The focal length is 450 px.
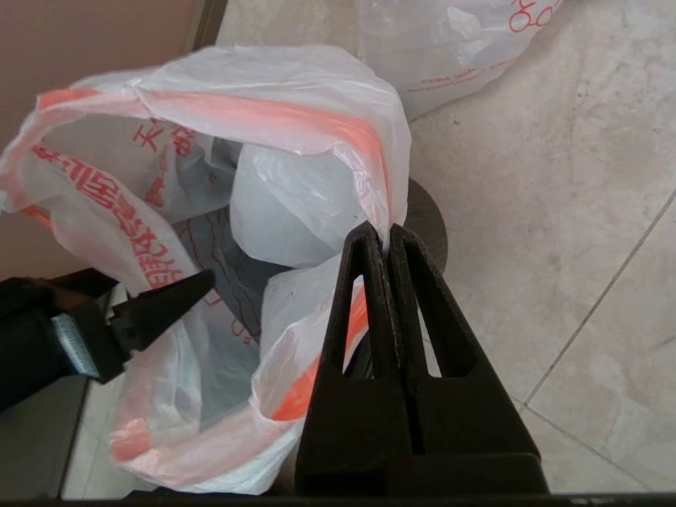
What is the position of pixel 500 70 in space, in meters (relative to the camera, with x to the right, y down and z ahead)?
(0.165, -0.186, 0.456)

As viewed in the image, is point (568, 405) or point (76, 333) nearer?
point (76, 333)

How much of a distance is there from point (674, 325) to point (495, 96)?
0.992ft

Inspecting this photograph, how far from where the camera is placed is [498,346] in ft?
1.772

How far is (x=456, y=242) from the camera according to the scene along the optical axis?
54.6cm

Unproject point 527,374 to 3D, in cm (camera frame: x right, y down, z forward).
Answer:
(22.4, 14.2, 52.7)

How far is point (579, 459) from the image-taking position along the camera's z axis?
519 mm

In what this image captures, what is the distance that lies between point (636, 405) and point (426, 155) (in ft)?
1.188

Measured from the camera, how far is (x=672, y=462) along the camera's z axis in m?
0.468

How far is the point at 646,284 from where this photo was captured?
0.455 meters

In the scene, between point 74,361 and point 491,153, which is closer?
point 74,361

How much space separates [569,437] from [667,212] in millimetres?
273

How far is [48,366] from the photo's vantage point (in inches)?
10.81

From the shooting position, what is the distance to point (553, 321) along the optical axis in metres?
0.504

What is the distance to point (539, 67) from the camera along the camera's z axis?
47.2 cm

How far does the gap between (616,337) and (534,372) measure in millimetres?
96

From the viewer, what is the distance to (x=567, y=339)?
0.500 m

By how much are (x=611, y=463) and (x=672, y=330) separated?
6.71 inches

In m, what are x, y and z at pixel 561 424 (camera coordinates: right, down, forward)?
(0.260, 0.199, 0.518)

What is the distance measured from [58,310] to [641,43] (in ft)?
1.767

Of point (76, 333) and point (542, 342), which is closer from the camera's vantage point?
point (76, 333)
